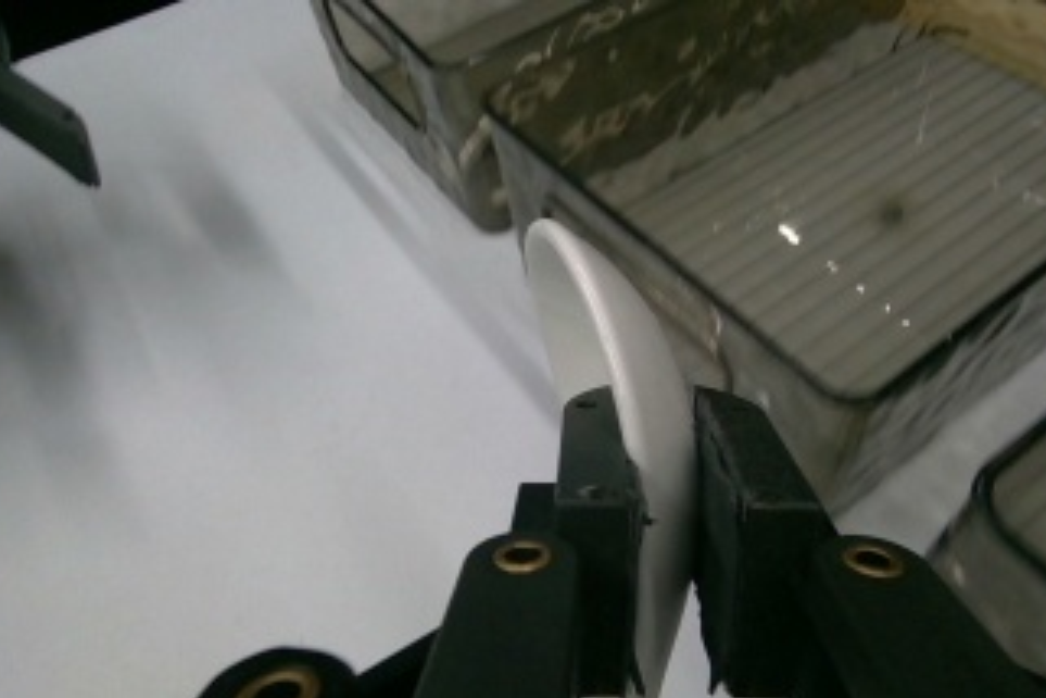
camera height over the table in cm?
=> 20.5
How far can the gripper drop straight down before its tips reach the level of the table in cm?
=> 10.8
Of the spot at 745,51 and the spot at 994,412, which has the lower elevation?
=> spot at 994,412
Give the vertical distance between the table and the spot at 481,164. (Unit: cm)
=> 3.6
